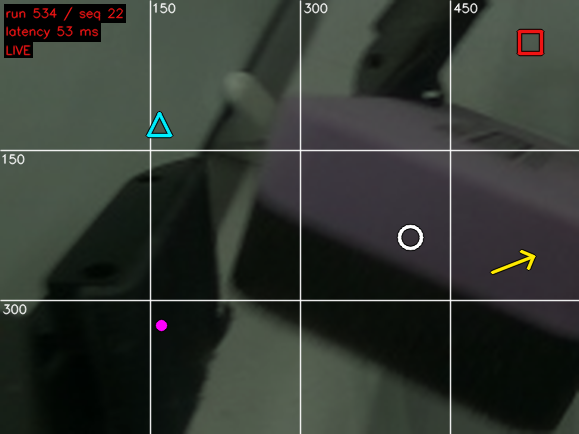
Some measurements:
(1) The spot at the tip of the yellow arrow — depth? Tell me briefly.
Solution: Depth: 9.0 centimetres.
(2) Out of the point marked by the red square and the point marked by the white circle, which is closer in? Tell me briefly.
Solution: The point marked by the white circle is closer to the camera.
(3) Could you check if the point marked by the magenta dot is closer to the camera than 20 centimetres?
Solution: yes
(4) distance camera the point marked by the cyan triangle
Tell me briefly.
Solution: Maybe 20.3 centimetres.
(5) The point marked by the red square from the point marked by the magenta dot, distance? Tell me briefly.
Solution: Roughly 26.7 centimetres.
